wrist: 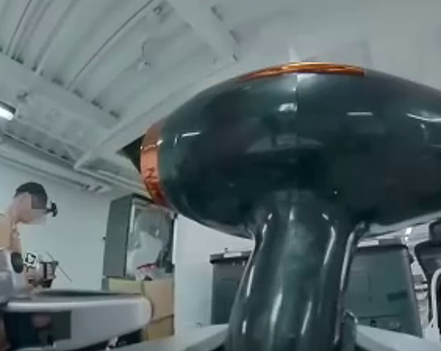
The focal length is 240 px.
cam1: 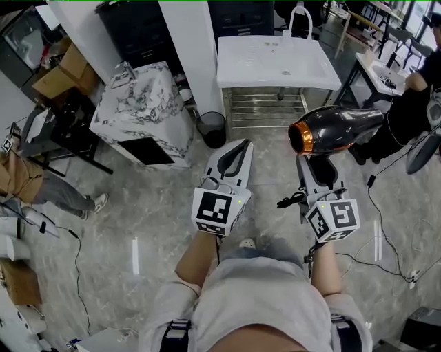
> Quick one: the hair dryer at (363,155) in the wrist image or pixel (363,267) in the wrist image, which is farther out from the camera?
pixel (363,267) in the wrist image
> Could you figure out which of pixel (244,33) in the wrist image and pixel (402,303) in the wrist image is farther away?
pixel (244,33) in the wrist image
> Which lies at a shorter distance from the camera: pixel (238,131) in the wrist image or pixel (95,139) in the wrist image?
pixel (238,131) in the wrist image
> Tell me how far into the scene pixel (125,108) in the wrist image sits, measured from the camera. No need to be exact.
approximately 2.7 meters
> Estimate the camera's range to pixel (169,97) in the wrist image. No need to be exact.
approximately 2.2 meters
